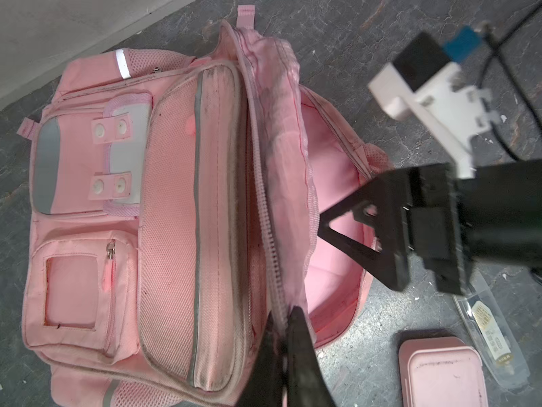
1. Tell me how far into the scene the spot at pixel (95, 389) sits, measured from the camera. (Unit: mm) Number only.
257
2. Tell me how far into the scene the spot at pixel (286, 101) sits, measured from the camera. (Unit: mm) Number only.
119
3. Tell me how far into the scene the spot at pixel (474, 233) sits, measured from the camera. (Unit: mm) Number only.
115
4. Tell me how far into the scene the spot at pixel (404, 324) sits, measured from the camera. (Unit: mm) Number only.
293
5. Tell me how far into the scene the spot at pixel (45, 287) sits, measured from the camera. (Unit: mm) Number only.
268
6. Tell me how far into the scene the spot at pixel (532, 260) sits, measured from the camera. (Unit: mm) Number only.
101
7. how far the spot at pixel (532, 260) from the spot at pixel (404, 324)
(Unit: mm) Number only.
233
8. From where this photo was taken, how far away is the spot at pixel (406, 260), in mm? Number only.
125
